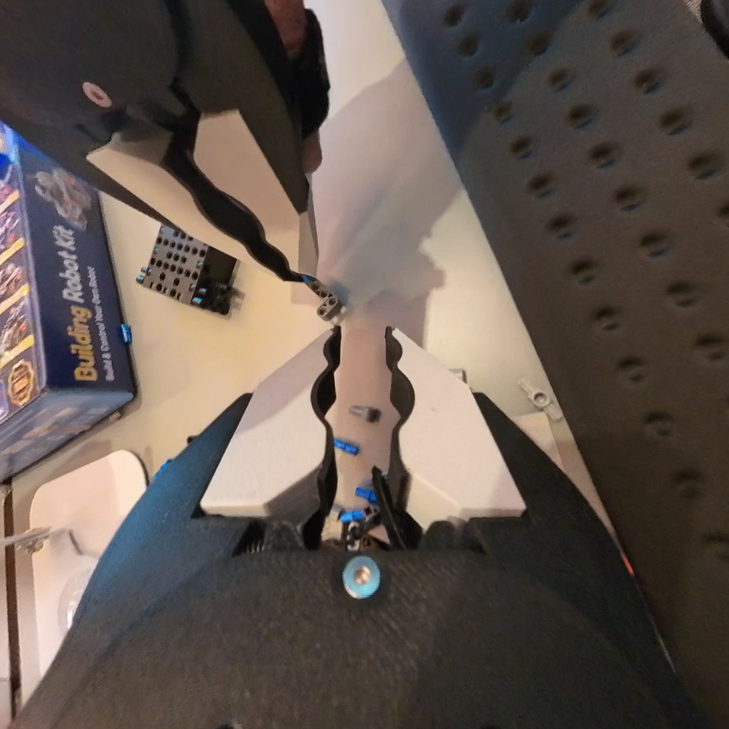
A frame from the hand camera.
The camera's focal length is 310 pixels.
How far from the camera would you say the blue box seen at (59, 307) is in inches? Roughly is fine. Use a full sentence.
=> The camera's distance to the blue box seen at (59, 307) comes out to 9 inches.
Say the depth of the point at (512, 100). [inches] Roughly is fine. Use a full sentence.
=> The point at (512, 100) has a depth from the camera of 6 inches.
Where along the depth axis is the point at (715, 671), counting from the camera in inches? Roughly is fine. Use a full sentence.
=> The camera's distance to the point at (715, 671) comes out to 4 inches.
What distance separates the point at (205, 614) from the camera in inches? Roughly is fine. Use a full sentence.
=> Seen from the camera, the point at (205, 614) lies at a depth of 2 inches.
